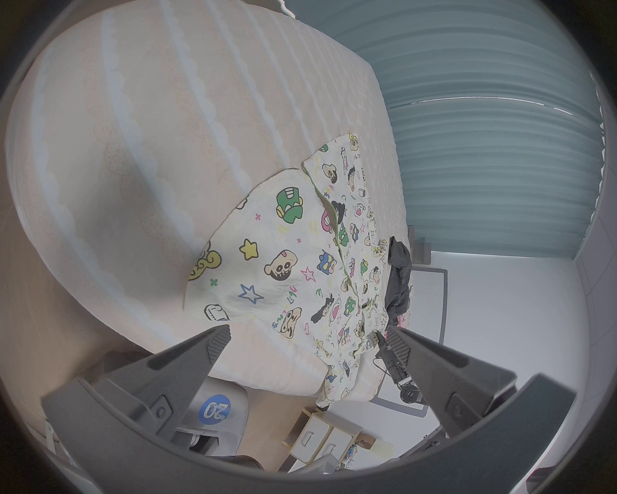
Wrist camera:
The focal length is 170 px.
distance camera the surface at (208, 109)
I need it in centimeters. Approx. 12.1 cm.
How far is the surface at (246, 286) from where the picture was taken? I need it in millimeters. Approx. 168 mm.
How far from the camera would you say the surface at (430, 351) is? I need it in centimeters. Approx. 5.4 cm.
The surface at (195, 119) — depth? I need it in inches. Approx. 4.5 in.
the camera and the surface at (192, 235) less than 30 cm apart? Yes.
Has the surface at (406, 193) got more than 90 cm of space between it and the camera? Yes.
